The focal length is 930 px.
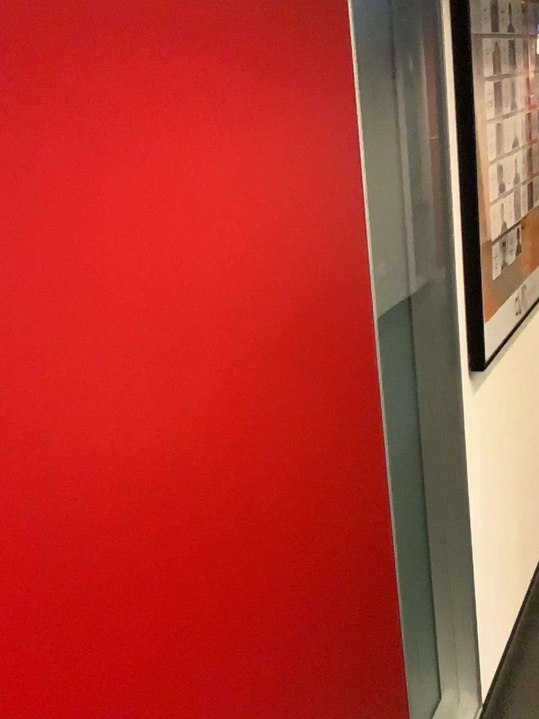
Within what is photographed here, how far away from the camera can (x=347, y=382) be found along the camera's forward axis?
4.27 ft

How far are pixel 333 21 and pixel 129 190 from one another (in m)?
0.55

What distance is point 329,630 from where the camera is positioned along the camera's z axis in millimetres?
1234

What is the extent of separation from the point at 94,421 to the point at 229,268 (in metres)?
0.28

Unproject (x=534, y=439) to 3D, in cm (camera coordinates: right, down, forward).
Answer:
(72, 22, 252)

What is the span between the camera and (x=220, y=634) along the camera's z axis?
97 cm

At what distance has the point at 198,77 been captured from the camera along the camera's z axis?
3.03 ft

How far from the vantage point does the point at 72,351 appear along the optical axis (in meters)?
0.75

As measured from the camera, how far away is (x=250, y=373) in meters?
1.04

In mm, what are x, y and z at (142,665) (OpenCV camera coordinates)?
(-116, 279, 839)

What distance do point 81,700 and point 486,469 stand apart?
1392 mm

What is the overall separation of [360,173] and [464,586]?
975mm

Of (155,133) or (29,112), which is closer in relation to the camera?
(29,112)

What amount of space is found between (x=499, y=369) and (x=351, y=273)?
881 mm

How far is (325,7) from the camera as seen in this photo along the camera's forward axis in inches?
47.9

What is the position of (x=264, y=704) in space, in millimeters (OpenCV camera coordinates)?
(-6, 401, 1065)

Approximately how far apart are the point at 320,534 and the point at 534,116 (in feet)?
5.28

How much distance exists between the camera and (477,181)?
1.83 metres

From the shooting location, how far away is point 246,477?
1027 mm
